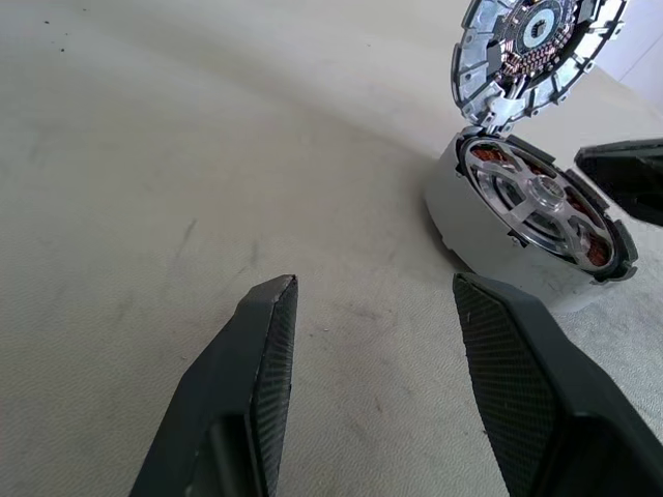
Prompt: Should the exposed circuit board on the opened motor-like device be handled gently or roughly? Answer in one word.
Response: Gently

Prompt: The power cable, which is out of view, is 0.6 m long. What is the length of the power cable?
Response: The power cable is 0.6 m long.

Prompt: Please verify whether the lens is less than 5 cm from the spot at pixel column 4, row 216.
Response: No

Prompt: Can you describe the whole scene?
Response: Two black gripper fingers with ridged inner faces reach over a pale, scuffed surface. Toward the upper right sits an opened round metal device with copper-coloured windings, and a round part with electronics is above it. Another black object pokes in from the right edge.

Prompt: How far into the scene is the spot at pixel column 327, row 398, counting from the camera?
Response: 11.0 cm

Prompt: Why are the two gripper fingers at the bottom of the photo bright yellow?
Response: They aren't yellow; they're black.

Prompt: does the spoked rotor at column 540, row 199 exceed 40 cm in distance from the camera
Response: No

